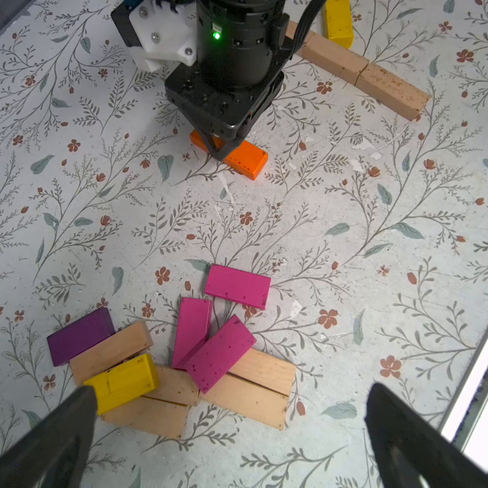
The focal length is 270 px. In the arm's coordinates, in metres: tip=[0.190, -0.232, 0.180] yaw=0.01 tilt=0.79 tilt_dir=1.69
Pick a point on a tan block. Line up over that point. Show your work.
Tan block: pixel (130, 341)
Where the gripper would land: (248, 362)
Gap right in the image ≈ -0.111 m
Gap up in the image ≈ 0.017 m
Image right, in the arm's axes = (cos(yaw), sin(yaw)) = (cos(0.01), sin(0.01)) = (1.000, 0.010)
Image up, in the arm's axes = (-sin(yaw), cos(yaw)) = (-0.010, 1.000)
Move = gap right · image right + gap up · image up = -0.111 · (1.000, 0.010) + 0.017 · (-0.010, 1.000) = (-0.111, 0.016) m
New position = tip + move = (0.190, -0.232) + (-0.111, 0.016) = (0.079, -0.216) m
Distance to move = √((-0.111)² + 0.016²) = 0.112 m
Lined up before the move (within 0.02 m)? 0.112 ≥ 0.02, so no
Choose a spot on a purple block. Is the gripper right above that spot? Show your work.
Purple block: pixel (92, 329)
Where the gripper would land: (248, 362)
Gap right in the image ≈ -0.150 m
Gap up in the image ≈ 0.026 m
Image right, in the arm's axes = (cos(yaw), sin(yaw)) = (cos(0.01), sin(0.01)) = (1.000, 0.010)
Image up, in the arm's axes = (-sin(yaw), cos(yaw)) = (-0.010, 1.000)
Move = gap right · image right + gap up · image up = -0.150 · (1.000, 0.010) + 0.026 · (-0.010, 1.000) = (-0.150, 0.024) m
New position = tip + move = (0.190, -0.232) + (-0.150, 0.024) = (0.040, -0.208) m
Distance to move = √((-0.150)² + 0.024²) = 0.152 m
Lined up (within 0.02 m)? 0.152 ≥ 0.02, so no
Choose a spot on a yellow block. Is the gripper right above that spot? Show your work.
Yellow block: pixel (130, 380)
Where the gripper would land: (248, 362)
Gap right in the image ≈ -0.101 m
Gap up in the image ≈ -0.013 m
Image right, in the arm's axes = (cos(yaw), sin(yaw)) = (cos(0.01), sin(0.01)) = (1.000, 0.010)
Image up, in the arm's axes = (-sin(yaw), cos(yaw)) = (-0.010, 1.000)
Move = gap right · image right + gap up · image up = -0.101 · (1.000, 0.010) + (-0.013) · (-0.010, 1.000) = (-0.101, -0.014) m
New position = tip + move = (0.190, -0.232) + (-0.101, -0.014) = (0.089, -0.246) m
Distance to move = √((-0.101)² + (-0.014)²) = 0.102 m
Lined up (within 0.02 m)? 0.102 ≥ 0.02, so no
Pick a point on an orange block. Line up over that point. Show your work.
Orange block: pixel (247, 160)
Where the gripper would land: (248, 362)
Gap right in the image ≈ 0.003 m
Gap up in the image ≈ 0.189 m
Image right, in the arm's axes = (cos(yaw), sin(yaw)) = (cos(0.01), sin(0.01)) = (1.000, 0.010)
Image up, in the arm's axes = (-sin(yaw), cos(yaw)) = (-0.010, 1.000)
Move = gap right · image right + gap up · image up = 0.003 · (1.000, 0.010) + 0.189 · (-0.010, 1.000) = (0.001, 0.189) m
New position = tip + move = (0.190, -0.232) + (0.001, 0.189) = (0.191, -0.043) m
Distance to move = √(0.001² + 0.189²) = 0.189 m
Lined up before the move (within 0.02 m)? 0.189 ≥ 0.02, so no
